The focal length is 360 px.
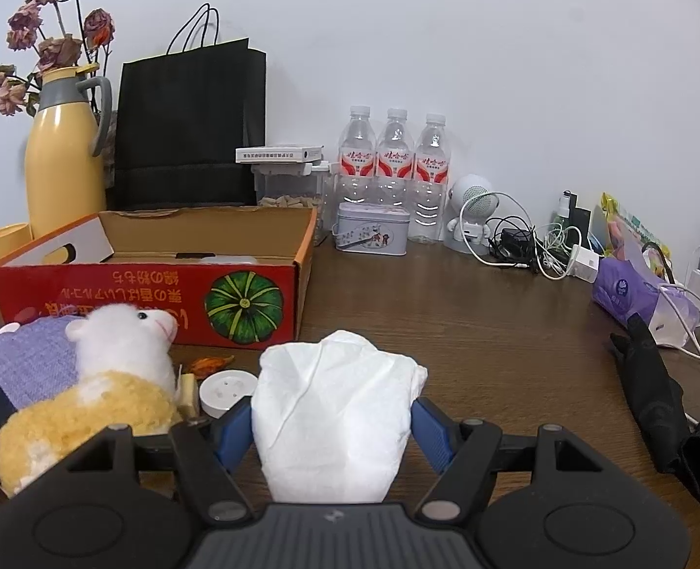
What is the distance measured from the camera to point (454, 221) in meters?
0.605

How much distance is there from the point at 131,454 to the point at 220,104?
0.532 m

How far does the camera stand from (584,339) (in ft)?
1.078

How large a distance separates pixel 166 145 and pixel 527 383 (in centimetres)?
58.5

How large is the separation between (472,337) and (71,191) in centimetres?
55.1

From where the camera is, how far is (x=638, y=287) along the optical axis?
13.60 inches

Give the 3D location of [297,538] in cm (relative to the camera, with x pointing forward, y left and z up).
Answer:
(4.6, 0.8, -3.9)

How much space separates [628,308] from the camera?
354 millimetres

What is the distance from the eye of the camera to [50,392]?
0.476ft

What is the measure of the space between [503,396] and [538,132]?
0.553m

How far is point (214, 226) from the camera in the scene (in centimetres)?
44.9

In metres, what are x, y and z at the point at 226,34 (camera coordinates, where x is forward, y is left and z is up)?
(0.524, 0.218, 0.467)

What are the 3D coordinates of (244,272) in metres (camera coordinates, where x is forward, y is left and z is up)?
(0.241, 0.071, 0.009)

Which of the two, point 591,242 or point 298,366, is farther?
point 591,242

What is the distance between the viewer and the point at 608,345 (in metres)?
0.319

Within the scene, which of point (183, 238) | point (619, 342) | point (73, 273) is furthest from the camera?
point (183, 238)

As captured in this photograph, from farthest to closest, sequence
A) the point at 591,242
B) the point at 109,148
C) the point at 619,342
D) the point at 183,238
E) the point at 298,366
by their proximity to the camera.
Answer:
the point at 591,242
the point at 109,148
the point at 183,238
the point at 619,342
the point at 298,366

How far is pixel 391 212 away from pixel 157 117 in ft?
1.341

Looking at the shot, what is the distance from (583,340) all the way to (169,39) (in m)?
0.818

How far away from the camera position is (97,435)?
71 millimetres

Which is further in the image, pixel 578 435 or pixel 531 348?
pixel 531 348

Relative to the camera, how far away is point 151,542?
0.127ft

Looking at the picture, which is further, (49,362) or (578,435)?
(578,435)
